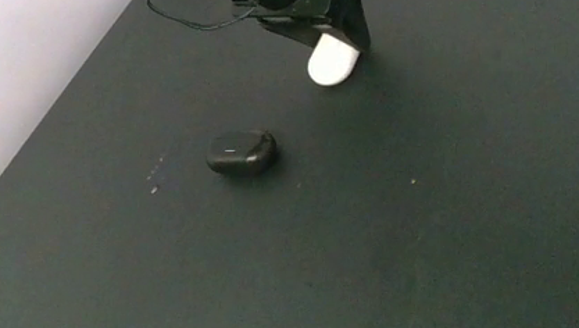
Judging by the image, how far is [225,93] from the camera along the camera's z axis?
58.8 centimetres

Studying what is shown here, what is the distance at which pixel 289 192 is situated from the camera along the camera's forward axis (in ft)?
1.547

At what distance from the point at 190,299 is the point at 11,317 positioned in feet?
0.665

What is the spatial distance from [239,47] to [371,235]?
290 millimetres

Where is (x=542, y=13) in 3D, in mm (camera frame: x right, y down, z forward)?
(188, -114, 461)

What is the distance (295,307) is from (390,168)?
0.390ft

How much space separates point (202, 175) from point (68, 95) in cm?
31.6

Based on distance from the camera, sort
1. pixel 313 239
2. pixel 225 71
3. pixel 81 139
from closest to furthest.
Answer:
1. pixel 313 239
2. pixel 225 71
3. pixel 81 139

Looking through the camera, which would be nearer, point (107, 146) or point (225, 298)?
point (225, 298)

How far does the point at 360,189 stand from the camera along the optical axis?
1.453ft

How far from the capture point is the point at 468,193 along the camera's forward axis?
40.1 centimetres

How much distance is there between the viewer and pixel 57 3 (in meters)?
0.813

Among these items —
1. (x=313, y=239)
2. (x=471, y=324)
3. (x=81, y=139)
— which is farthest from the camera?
(x=81, y=139)

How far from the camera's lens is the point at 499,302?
1.159 feet

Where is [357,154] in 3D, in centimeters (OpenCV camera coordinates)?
(5.0, -0.8, 46.3)

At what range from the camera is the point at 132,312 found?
1.555 feet

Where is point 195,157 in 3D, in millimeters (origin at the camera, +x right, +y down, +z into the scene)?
(-88, -6, 552)

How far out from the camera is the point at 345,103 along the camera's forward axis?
19.77 inches

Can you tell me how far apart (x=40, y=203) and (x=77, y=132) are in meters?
0.097

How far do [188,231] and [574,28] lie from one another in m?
0.328

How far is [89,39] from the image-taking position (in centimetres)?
86.3

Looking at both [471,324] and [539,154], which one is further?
[539,154]
